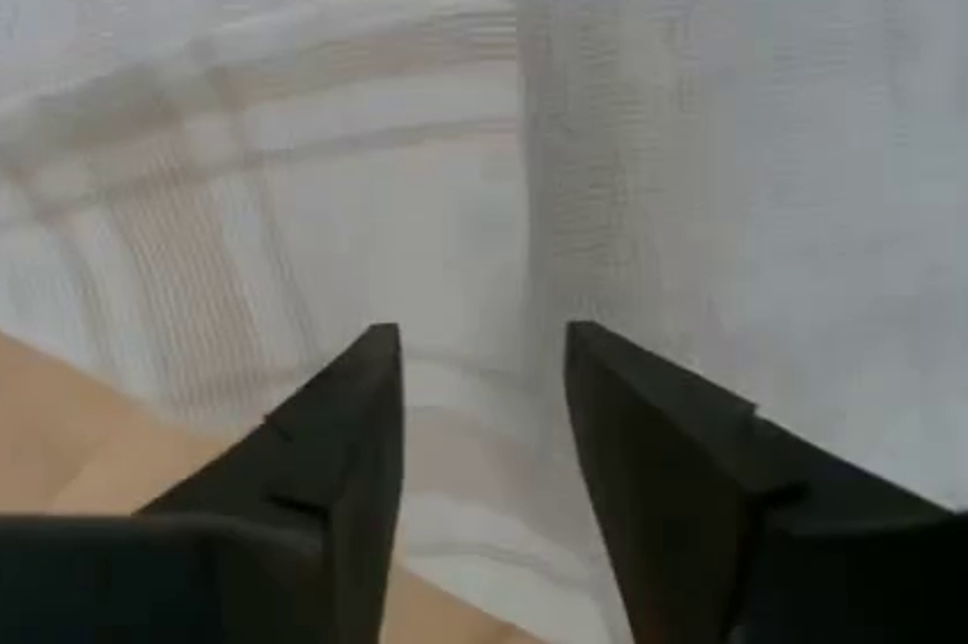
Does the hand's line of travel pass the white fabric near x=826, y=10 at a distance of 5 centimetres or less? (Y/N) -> N
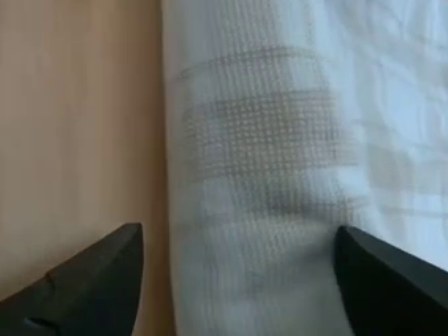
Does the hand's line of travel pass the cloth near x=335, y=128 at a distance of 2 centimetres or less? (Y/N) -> N
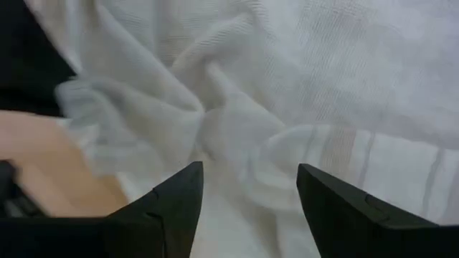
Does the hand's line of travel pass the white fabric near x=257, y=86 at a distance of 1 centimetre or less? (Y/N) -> N
